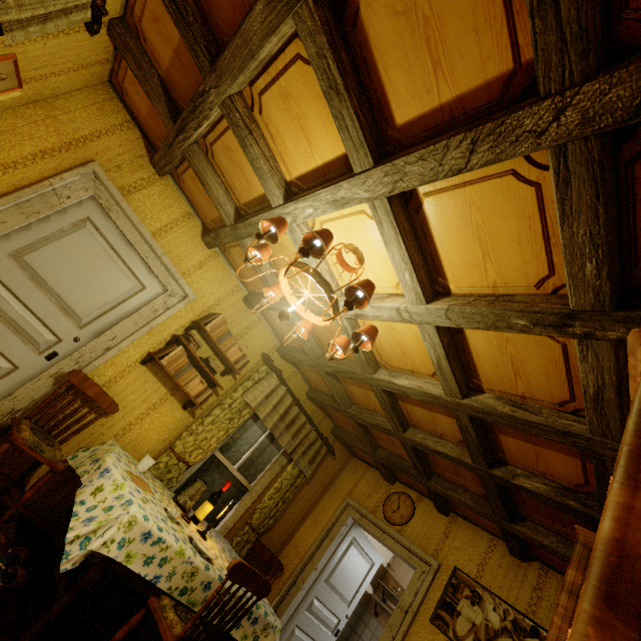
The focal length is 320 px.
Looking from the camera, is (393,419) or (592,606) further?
(393,419)

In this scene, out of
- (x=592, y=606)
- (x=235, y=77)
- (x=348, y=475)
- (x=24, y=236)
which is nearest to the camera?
(x=592, y=606)

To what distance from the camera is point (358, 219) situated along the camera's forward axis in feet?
6.68

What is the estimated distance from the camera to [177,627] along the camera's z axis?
204 cm

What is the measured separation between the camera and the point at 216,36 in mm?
1873

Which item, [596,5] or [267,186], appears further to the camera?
[267,186]

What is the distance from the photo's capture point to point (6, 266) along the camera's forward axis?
2695 mm

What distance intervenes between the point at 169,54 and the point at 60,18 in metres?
0.63

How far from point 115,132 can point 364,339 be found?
3130 millimetres

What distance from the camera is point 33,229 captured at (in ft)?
9.14

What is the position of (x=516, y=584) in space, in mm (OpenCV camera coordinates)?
(1972, 2658, 3229)

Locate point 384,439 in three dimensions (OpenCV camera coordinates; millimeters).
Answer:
(811, 1513, 4086)

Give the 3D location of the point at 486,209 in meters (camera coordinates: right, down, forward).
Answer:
(0.76, -0.51, 1.47)

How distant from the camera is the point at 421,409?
300cm

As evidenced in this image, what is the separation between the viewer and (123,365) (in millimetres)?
3230

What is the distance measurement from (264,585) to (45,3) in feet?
12.4

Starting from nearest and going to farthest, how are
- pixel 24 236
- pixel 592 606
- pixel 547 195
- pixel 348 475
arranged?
pixel 592 606 → pixel 547 195 → pixel 24 236 → pixel 348 475

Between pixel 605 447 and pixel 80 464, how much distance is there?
3.68 m

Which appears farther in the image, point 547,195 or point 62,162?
point 62,162

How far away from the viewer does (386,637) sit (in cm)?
335

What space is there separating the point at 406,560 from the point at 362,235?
12.8ft

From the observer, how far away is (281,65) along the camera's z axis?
1708 mm

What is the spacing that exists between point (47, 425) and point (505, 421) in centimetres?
362
